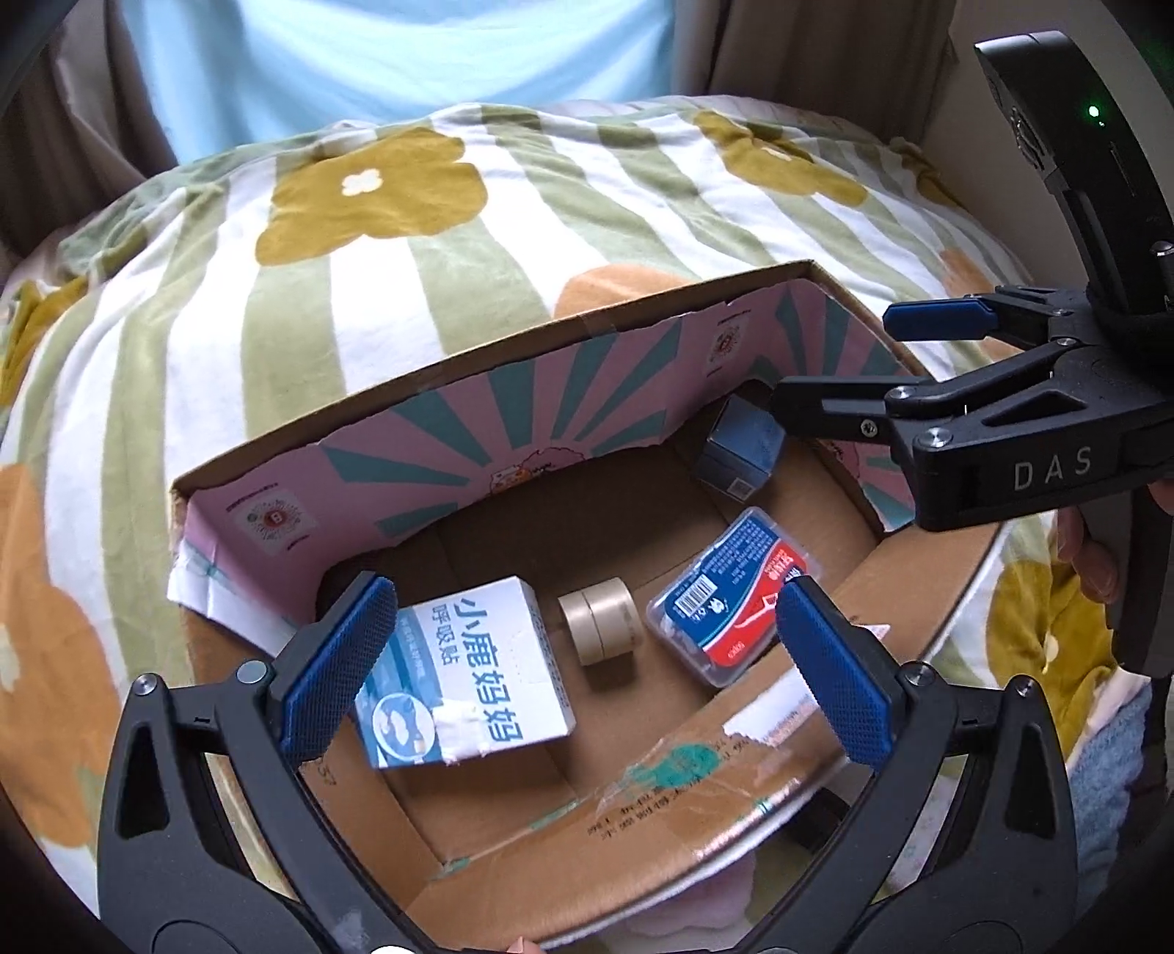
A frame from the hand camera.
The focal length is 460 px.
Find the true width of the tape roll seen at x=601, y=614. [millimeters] 29mm
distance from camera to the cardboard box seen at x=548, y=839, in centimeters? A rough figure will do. 12cm
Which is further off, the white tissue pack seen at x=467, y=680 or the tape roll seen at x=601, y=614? The tape roll
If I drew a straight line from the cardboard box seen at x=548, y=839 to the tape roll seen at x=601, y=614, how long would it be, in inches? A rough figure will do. 4in
